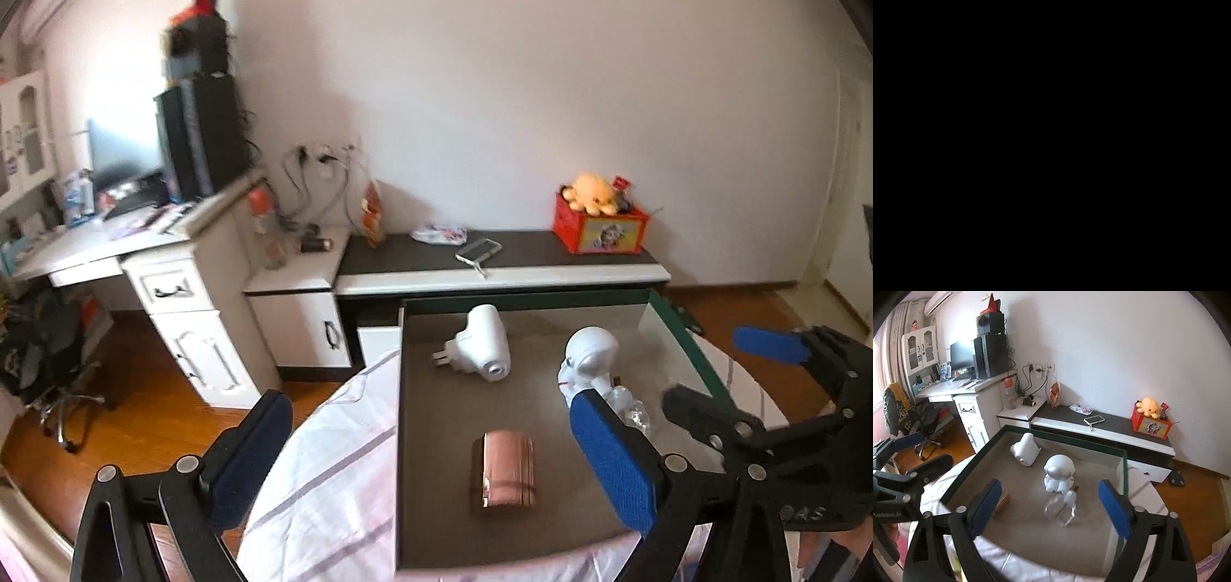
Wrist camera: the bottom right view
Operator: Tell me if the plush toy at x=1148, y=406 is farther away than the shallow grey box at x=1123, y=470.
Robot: Yes.
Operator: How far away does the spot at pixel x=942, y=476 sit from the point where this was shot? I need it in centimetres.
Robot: About 25.8 centimetres.
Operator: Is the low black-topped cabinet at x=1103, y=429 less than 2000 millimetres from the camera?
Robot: Yes.
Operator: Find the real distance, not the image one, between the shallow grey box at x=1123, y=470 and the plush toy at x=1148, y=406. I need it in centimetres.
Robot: About 85.4 centimetres.
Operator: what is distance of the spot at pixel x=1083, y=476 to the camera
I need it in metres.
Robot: About 0.267 metres.
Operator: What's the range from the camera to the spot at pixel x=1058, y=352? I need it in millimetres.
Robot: About 919 millimetres.
